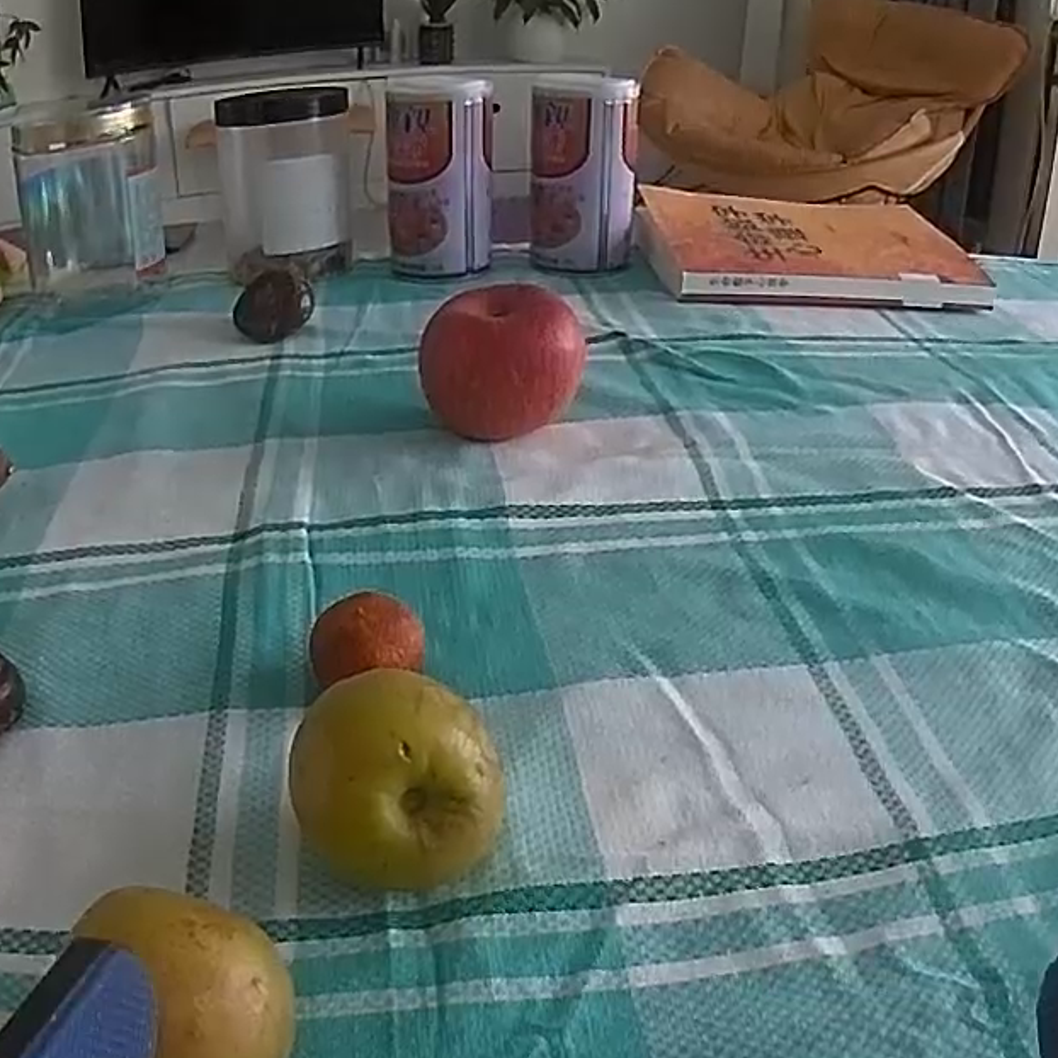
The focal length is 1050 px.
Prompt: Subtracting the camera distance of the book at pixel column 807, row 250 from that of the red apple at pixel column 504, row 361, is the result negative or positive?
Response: Negative

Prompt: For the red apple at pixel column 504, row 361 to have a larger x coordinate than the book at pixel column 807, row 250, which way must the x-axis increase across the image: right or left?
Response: Left

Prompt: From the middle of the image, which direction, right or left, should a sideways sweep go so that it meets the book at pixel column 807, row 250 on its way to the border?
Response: Right

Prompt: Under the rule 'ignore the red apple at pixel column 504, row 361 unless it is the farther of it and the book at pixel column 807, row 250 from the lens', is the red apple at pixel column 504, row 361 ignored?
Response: Yes

